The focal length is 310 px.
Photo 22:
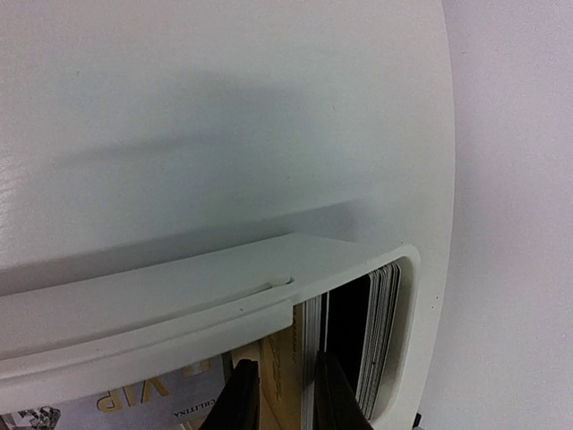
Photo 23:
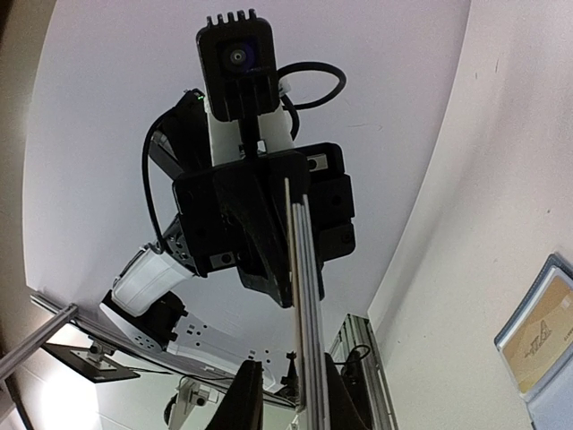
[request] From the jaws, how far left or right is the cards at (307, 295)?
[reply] Should be 9 millimetres right.
